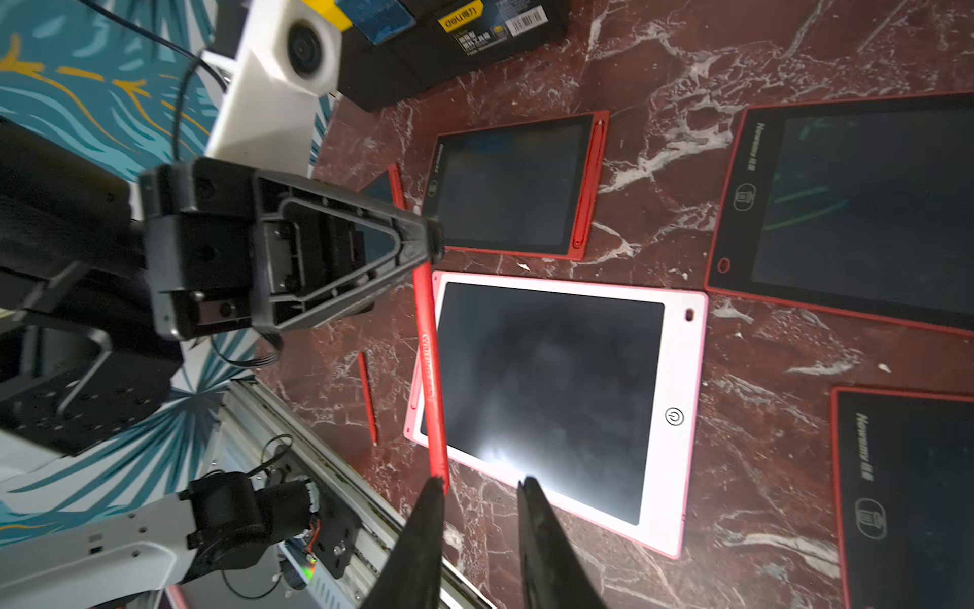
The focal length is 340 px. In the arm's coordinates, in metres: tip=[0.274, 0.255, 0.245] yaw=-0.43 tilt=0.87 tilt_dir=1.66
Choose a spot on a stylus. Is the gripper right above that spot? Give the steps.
Stylus: pixel (363, 371)
Spot straight below the gripper: (618, 431)
Offset right in the image ≈ -0.319 m
Offset up in the image ≈ 0.054 m
Image right, in the arm's axes = (cos(yaw), sin(yaw)) = (cos(-0.43), sin(-0.43)) = (0.909, -0.417)
Image up, in the arm's axes = (-sin(yaw), cos(yaw)) = (0.417, 0.909)
Move = offset right × image right + offset up × image up = -0.319 × (0.909, -0.417) + 0.054 × (0.417, 0.909) = (-0.267, 0.182) m
Target = tip + move = (0.274, 0.255) + (-0.267, 0.182) = (0.007, 0.437) m
Distance to move = √((-0.267)² + 0.182²) = 0.323 m
Lined up (within 0.02 m)? 0.323 ≥ 0.02, so no
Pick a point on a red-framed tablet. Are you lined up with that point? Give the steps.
Red-framed tablet: pixel (512, 182)
Spot straight below the gripper: (618, 431)
Offset right in the image ≈ -0.090 m
Offset up in the image ≈ 0.242 m
Image right, in the arm's axes = (cos(yaw), sin(yaw)) = (cos(-0.43), sin(-0.43)) = (0.909, -0.417)
Image up, in the arm's axes = (-sin(yaw), cos(yaw)) = (0.417, 0.909)
Move = offset right × image right + offset up × image up = -0.090 × (0.909, -0.417) + 0.242 × (0.417, 0.909) = (0.019, 0.258) m
Target = tip + move = (0.274, 0.255) + (0.019, 0.258) = (0.293, 0.513) m
Distance to move = √(0.019² + 0.258²) = 0.259 m
Lined up (within 0.02 m)? 0.259 ≥ 0.02, so no
